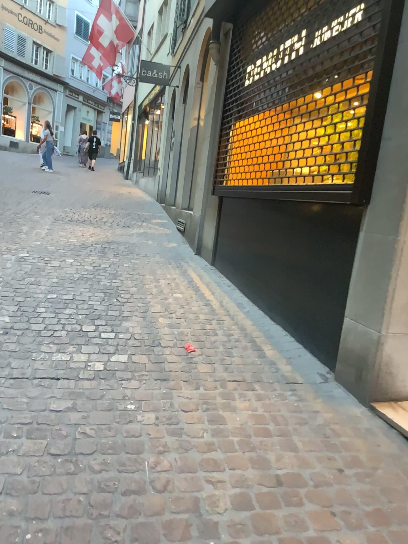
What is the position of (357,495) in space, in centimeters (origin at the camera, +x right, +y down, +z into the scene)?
(59, 88, 173)

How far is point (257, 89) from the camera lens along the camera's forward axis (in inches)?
162

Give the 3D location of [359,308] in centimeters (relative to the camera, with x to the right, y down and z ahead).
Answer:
(87, 23, 252)

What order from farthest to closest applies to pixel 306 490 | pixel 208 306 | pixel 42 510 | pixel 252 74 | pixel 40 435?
pixel 252 74 → pixel 208 306 → pixel 40 435 → pixel 306 490 → pixel 42 510

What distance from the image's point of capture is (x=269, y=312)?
365 cm

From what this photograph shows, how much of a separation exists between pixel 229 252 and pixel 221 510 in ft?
10.8

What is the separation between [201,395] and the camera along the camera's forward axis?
235cm

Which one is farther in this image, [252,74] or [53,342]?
[252,74]

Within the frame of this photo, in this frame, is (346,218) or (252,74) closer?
(346,218)

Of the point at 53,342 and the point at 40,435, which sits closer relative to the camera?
the point at 40,435

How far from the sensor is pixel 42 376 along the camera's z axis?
233 cm

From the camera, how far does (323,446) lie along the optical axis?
6.64ft

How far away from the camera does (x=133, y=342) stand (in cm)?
289

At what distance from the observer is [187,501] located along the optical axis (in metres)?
1.60

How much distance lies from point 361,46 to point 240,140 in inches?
69.5

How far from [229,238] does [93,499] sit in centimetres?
345

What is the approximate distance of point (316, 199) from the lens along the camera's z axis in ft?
9.92

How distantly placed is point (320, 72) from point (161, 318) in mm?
2024

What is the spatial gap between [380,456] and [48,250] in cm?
392

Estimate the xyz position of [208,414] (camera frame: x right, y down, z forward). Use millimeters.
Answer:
(24, 713, 2176)

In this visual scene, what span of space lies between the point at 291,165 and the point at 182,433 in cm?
212

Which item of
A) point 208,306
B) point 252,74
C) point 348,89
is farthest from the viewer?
point 252,74

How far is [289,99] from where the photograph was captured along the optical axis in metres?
3.38
